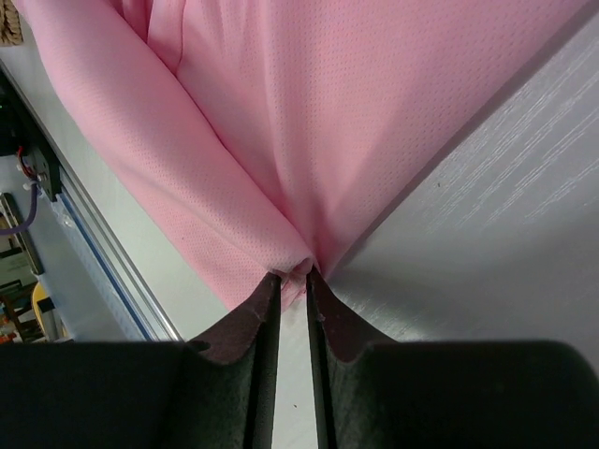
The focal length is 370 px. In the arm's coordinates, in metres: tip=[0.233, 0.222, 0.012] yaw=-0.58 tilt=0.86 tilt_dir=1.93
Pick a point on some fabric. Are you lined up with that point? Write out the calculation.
Fabric: at (265, 125)
Where the gripper would land if lowered vertically: (293, 276)
Offset right in the image ~ -0.021 m
Offset up in the image ~ 0.057 m
Image right, in the arm's axes = (cos(yaw), sin(yaw)) = (cos(-0.58), sin(-0.58)) = (0.836, -0.548)
Image up, in the arm's axes = (-sin(yaw), cos(yaw)) = (0.548, 0.836)
Move = offset right * image right + offset up * image up = -0.021 * (0.836, -0.548) + 0.057 * (0.548, 0.836) = (0.014, 0.059) m
Goal = tip + move = (0.233, 0.222) + (0.014, 0.059) = (0.247, 0.281) m
Distance to move = sqrt(0.014**2 + 0.059**2) = 0.061 m
Lined up (within 0.02 m)? 0.061 >= 0.02, so no
